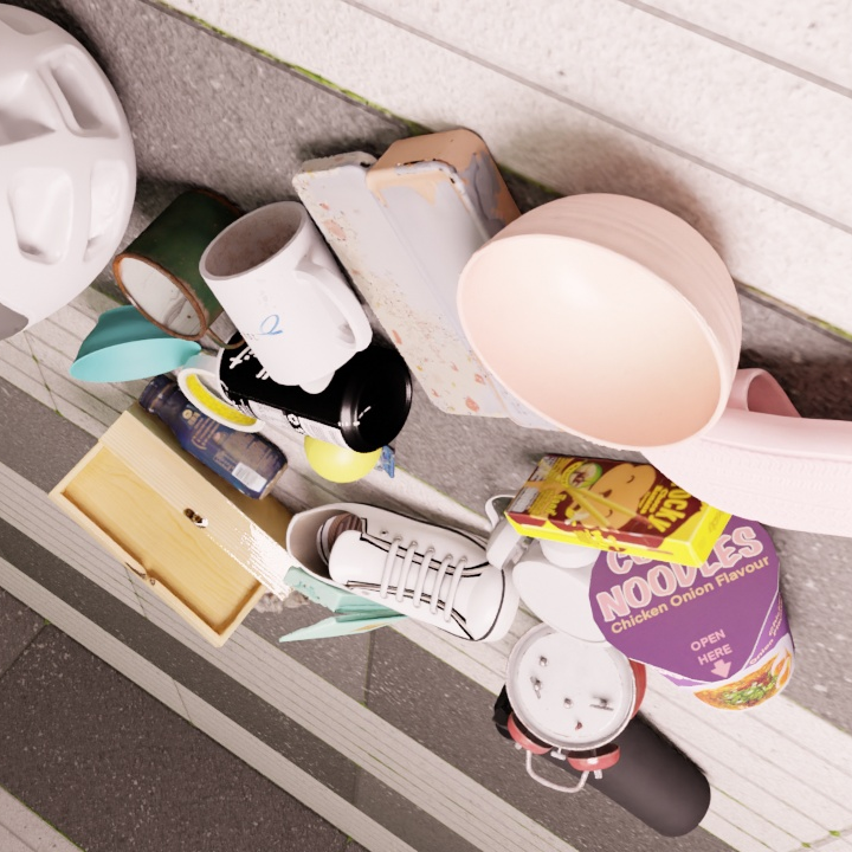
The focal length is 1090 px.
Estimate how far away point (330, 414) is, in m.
0.800
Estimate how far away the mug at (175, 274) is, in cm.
81.2
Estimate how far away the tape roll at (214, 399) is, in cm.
102.4
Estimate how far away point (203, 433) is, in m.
1.059
